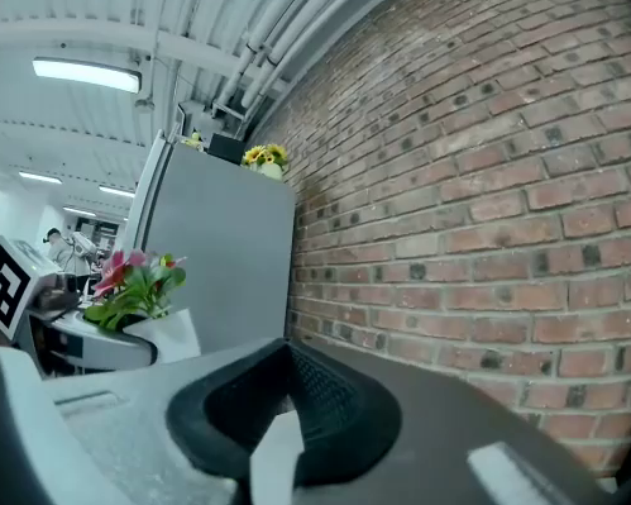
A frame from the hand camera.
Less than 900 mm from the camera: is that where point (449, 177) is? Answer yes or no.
yes
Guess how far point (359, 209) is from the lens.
approximately 597 mm
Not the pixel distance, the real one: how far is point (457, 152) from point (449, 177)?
approximately 69 mm
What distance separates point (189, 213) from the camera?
approximately 483 mm
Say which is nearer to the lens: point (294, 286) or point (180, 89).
point (294, 286)
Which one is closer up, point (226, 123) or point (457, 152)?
point (457, 152)
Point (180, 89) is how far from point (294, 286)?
approximately 2303 mm
